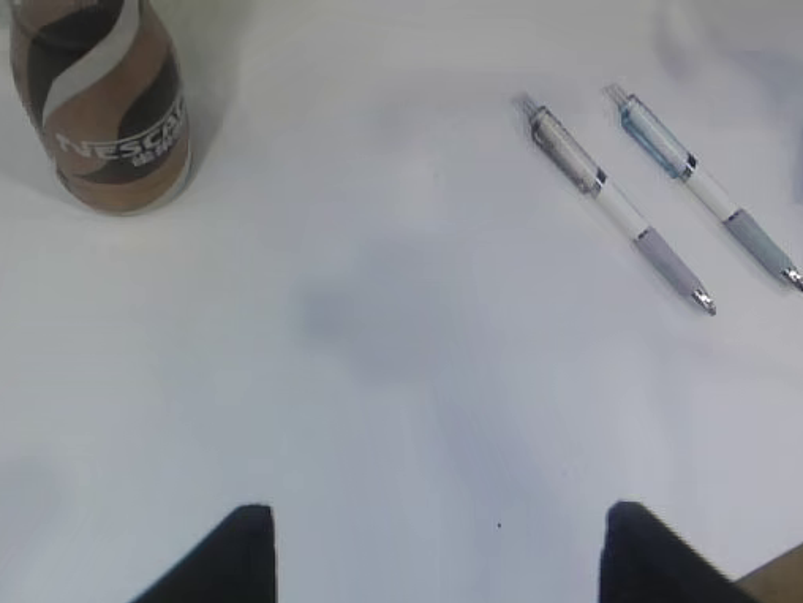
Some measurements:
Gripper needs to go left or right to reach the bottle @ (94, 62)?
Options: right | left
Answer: left
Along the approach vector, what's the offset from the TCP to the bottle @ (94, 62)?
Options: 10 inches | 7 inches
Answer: 7 inches
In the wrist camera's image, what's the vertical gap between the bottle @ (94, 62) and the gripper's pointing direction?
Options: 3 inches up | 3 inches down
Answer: 3 inches up
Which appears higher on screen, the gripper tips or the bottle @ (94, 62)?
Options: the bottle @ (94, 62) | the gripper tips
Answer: the bottle @ (94, 62)
